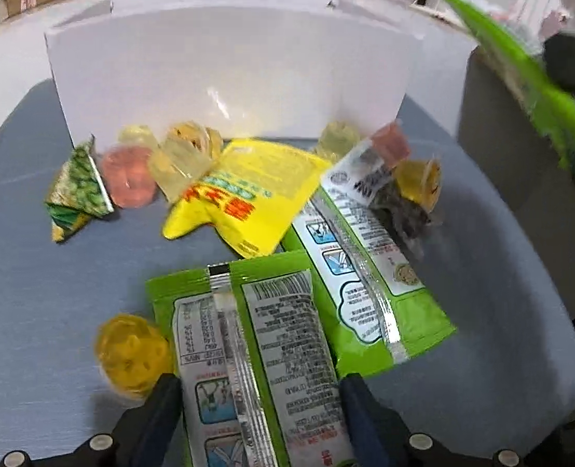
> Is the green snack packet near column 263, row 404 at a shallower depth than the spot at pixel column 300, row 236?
Yes
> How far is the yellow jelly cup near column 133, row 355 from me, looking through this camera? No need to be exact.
12 centimetres
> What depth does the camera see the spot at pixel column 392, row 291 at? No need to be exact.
16 centimetres
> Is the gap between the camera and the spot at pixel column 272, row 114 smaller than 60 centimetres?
Yes
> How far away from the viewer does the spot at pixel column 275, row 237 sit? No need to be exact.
17 centimetres
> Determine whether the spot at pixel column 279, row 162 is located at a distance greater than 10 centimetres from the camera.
Yes
